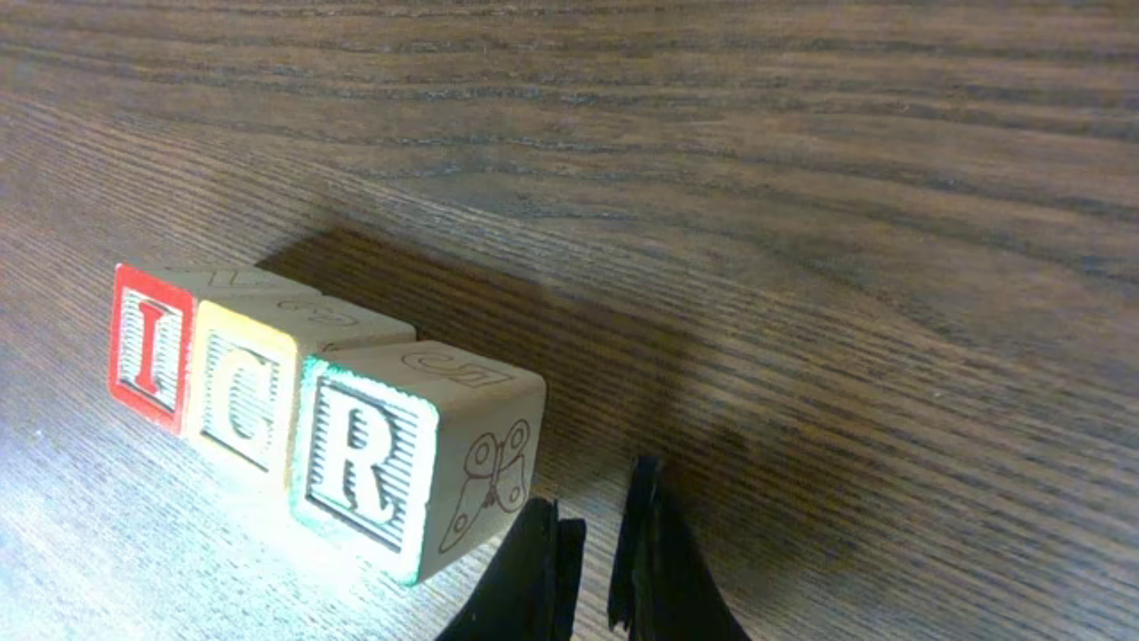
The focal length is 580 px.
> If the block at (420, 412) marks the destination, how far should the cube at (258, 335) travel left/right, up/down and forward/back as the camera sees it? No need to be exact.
Right 33 millimetres, then down 11 millimetres, then back 18 millimetres.
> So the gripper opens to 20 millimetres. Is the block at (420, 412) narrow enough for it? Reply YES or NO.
NO.
